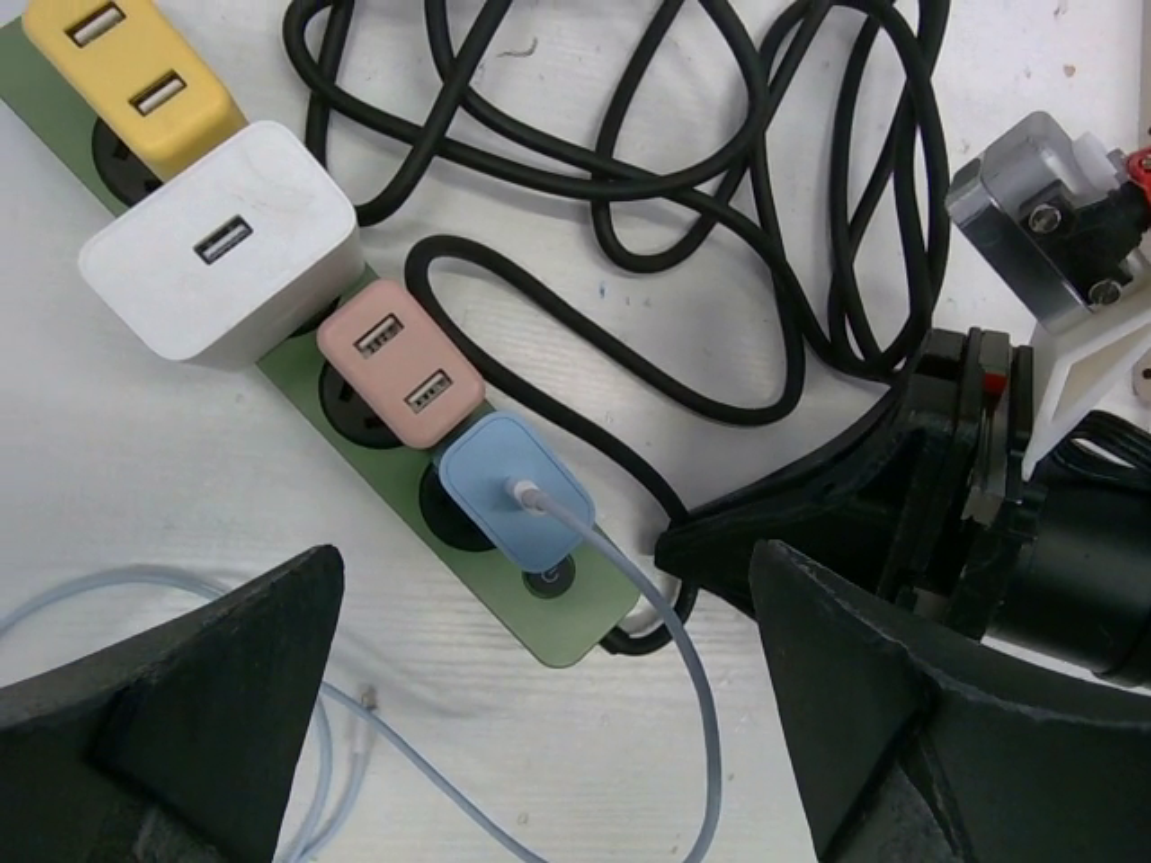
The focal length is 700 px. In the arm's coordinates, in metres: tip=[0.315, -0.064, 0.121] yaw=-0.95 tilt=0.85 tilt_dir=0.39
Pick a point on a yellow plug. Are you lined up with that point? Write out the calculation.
Yellow plug: pixel (117, 53)
Where the gripper would land if it went straight down: (518, 526)
Offset right in the picture ~ -0.091 m
Offset up in the picture ~ 0.110 m
Picture right, in the arm's axes = (cos(yaw), sin(yaw)) = (cos(-0.95), sin(-0.95)) = (0.582, -0.813)
Picture up, in the arm's axes = (-sin(yaw), cos(yaw)) = (0.813, 0.582)
Move = offset right * picture right + offset up * picture up = -0.091 * (0.582, -0.813) + 0.110 * (0.813, 0.582) = (0.036, 0.138) m
Target = tip + move = (0.315, -0.064) + (0.036, 0.138) = (0.351, 0.074) m
Distance to move = sqrt(0.036**2 + 0.138**2) = 0.143 m
Lined up (within 0.02 m)? 0.143 >= 0.02, so no
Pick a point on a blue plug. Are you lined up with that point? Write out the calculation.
Blue plug: pixel (500, 450)
Where the gripper would land if it went straight down: (518, 526)
Offset right in the picture ~ -0.005 m
Offset up in the picture ~ 0.019 m
Picture right, in the arm's axes = (cos(yaw), sin(yaw)) = (cos(-0.95), sin(-0.95)) = (0.582, -0.813)
Picture up, in the arm's axes = (-sin(yaw), cos(yaw)) = (0.813, 0.582)
Move = offset right * picture right + offset up * picture up = -0.005 * (0.582, -0.813) + 0.019 * (0.813, 0.582) = (0.013, 0.015) m
Target = tip + move = (0.315, -0.064) + (0.013, 0.015) = (0.328, -0.049) m
Distance to move = sqrt(0.013**2 + 0.015**2) = 0.01985 m
Lined up (within 0.02 m)? 0.01985 < 0.02, so yes
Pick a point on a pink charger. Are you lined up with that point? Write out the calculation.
Pink charger: pixel (382, 340)
Where the gripper would land if it went straight down: (518, 526)
Offset right in the picture ~ -0.035 m
Offset up in the picture ~ 0.047 m
Picture right, in the arm's axes = (cos(yaw), sin(yaw)) = (cos(-0.95), sin(-0.95)) = (0.582, -0.813)
Picture up, in the arm's axes = (-sin(yaw), cos(yaw)) = (0.813, 0.582)
Move = offset right * picture right + offset up * picture up = -0.035 * (0.582, -0.813) + 0.047 * (0.813, 0.582) = (0.018, 0.056) m
Target = tip + move = (0.315, -0.064) + (0.018, 0.056) = (0.333, -0.008) m
Distance to move = sqrt(0.018**2 + 0.056**2) = 0.059 m
Lined up (within 0.02 m)? 0.059 >= 0.02, so no
